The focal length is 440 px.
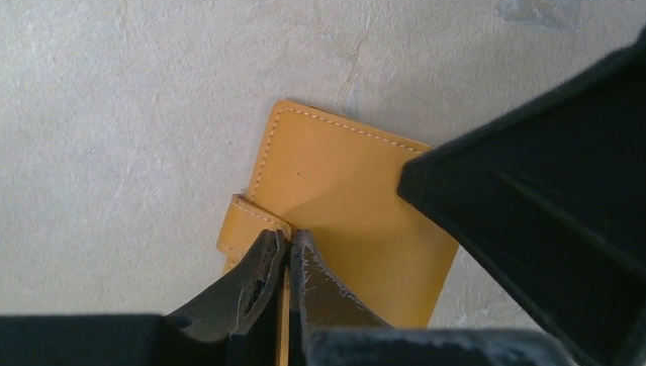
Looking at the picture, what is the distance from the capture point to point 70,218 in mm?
169

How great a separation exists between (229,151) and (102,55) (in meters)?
0.06

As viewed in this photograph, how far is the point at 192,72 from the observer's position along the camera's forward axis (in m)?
0.16

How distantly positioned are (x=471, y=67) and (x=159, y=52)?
11.7 centimetres

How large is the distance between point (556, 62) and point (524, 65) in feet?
0.04

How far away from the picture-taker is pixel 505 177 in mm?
111

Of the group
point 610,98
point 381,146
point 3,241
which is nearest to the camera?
point 610,98

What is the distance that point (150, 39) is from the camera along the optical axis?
0.516 feet

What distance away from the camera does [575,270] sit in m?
0.10

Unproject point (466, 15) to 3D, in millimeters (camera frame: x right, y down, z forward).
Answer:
(53, -62, 159)

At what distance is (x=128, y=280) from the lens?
6.89 inches

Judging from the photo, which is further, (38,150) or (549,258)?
(38,150)

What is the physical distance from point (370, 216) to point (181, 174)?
7.5 centimetres

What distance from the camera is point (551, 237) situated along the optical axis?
10.4cm

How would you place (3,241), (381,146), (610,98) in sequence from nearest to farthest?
(610,98) < (381,146) < (3,241)

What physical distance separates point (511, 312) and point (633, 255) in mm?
105

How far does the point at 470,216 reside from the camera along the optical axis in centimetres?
12.2

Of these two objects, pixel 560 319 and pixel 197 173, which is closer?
pixel 560 319

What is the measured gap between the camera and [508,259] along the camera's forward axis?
11.3 centimetres

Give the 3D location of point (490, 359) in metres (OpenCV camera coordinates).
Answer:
(0.012, 0.013, 0.032)

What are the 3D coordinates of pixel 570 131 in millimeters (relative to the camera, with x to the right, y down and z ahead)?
(56, -12, 98)

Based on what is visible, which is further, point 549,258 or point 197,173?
point 197,173

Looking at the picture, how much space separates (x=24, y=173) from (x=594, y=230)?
0.19 m
